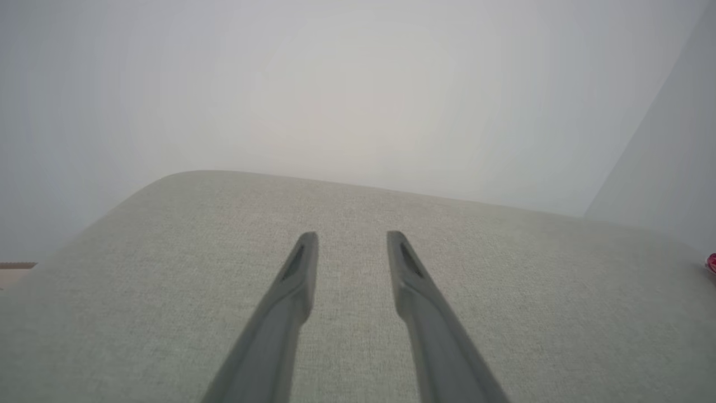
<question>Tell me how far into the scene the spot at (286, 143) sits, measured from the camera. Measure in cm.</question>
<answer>63.6cm or so.</answer>
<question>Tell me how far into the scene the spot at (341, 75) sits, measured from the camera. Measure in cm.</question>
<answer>57.1cm or so.</answer>
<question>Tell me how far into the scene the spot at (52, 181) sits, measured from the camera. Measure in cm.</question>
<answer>65.7cm or so.</answer>
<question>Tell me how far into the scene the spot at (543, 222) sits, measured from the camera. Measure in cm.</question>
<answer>45.1cm or so.</answer>
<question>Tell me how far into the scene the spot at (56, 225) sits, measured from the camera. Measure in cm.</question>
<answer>71.9cm or so.</answer>
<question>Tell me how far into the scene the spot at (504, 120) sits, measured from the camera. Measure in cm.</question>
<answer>62.4cm or so.</answer>
